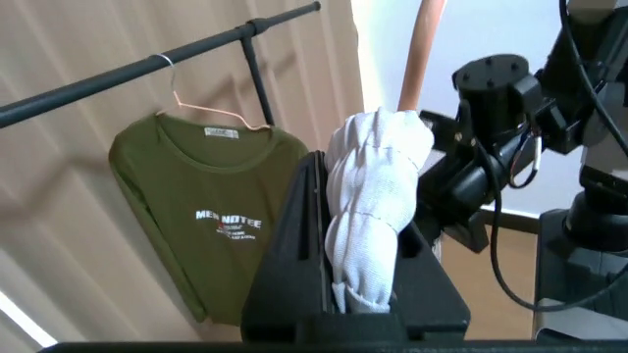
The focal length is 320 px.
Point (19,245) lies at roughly 19.2 in from the camera.
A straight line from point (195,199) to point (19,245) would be 11.3 in long.
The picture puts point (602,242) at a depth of 18.1 in.
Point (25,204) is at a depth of 19.0 in.
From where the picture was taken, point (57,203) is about 20.4 in away.
